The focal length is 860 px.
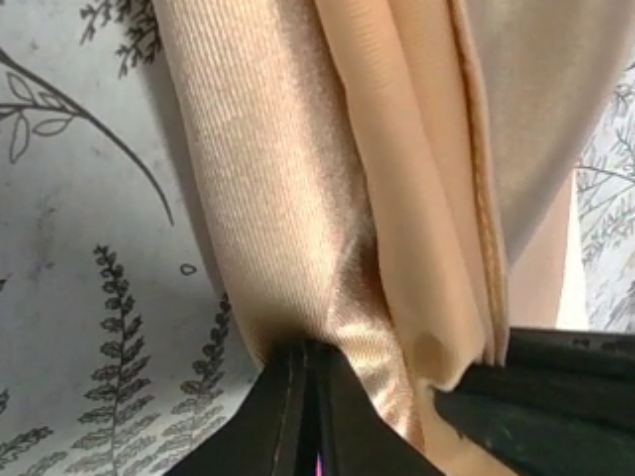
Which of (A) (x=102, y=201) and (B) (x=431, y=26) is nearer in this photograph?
(A) (x=102, y=201)

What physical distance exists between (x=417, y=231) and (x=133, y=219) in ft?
0.147

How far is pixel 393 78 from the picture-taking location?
120 mm

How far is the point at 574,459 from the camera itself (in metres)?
0.128

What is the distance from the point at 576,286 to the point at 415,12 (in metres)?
0.156

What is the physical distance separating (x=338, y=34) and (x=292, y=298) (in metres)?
0.040

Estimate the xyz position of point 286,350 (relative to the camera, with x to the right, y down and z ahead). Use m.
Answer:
(-0.005, 0.018, 0.137)

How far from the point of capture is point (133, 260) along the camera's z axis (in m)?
0.111

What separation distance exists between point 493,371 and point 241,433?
0.167ft

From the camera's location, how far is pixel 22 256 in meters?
0.097

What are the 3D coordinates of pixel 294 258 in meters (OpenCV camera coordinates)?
(-0.003, 0.003, 0.125)

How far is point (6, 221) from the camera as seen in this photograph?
93 millimetres

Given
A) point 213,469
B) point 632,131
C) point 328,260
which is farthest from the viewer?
point 632,131

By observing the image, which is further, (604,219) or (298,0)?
(604,219)

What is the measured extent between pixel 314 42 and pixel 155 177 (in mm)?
28

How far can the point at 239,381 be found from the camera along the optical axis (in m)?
0.144

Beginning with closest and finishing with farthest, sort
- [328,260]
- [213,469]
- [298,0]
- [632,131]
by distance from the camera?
[213,469]
[298,0]
[328,260]
[632,131]

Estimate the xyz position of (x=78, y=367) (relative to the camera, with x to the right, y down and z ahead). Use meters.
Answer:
(-0.031, 0.017, 0.112)

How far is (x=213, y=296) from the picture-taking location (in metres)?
0.128

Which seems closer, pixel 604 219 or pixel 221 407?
pixel 221 407

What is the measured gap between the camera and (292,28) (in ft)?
0.359

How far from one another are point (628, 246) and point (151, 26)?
0.239m

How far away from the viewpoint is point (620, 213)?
27.0 cm
